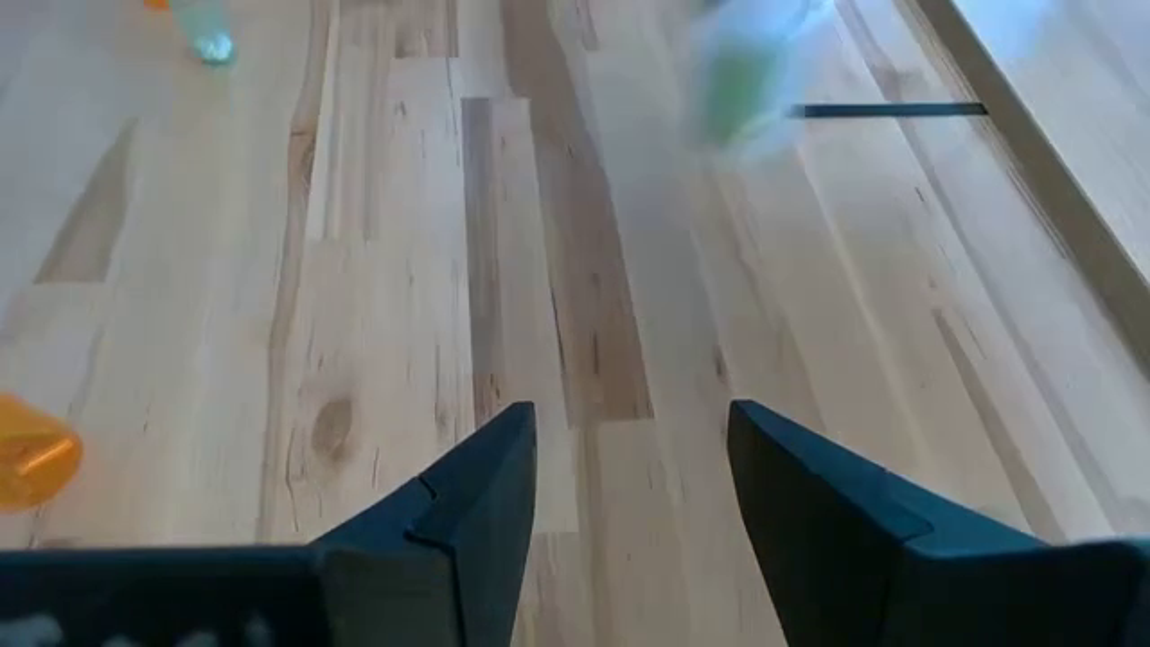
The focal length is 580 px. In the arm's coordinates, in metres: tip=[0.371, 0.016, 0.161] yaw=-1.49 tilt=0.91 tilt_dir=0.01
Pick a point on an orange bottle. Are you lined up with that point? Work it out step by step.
Orange bottle: at (42, 448)
Going straight down, the gripper lands at: (574, 565)
Error right in the image: about -0.223 m
Error up in the image: about 0.038 m
Image right, in the arm's axes = (cos(yaw), sin(yaw)) = (cos(-1.49), sin(-1.49)) = (0.081, -0.997)
Image up, in the arm's axes = (-sin(yaw), cos(yaw)) = (0.997, 0.081)
Move = error right * image right + error up * image up = -0.223 * (0.081, -0.997) + 0.038 * (0.997, 0.081) = (0.020, 0.225) m
New position = tip + move = (0.371, 0.016) + (0.020, 0.225) = (0.391, 0.241) m
Distance to move = sqrt(0.020^2 + 0.225^2) = 0.226 m
Lined up (within 0.02 m)? 0.226 >= 0.02, so no
